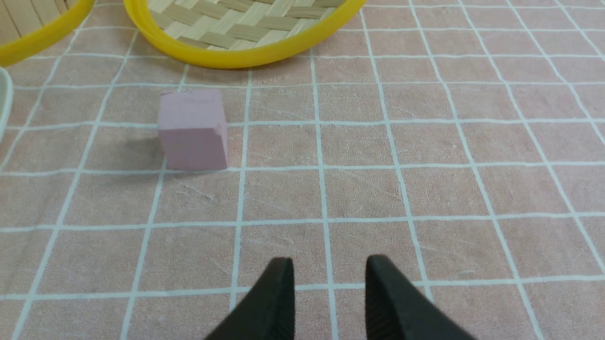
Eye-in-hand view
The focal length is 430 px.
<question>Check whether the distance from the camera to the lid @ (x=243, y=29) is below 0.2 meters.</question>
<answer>no</answer>
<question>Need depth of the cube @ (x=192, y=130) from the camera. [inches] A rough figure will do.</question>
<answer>9</answer>
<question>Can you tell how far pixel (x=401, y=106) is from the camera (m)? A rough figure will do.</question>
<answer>0.31</answer>
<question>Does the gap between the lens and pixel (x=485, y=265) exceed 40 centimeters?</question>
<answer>no</answer>
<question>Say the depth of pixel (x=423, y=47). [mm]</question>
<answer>355</answer>
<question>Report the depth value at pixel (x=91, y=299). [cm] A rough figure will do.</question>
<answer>21</answer>
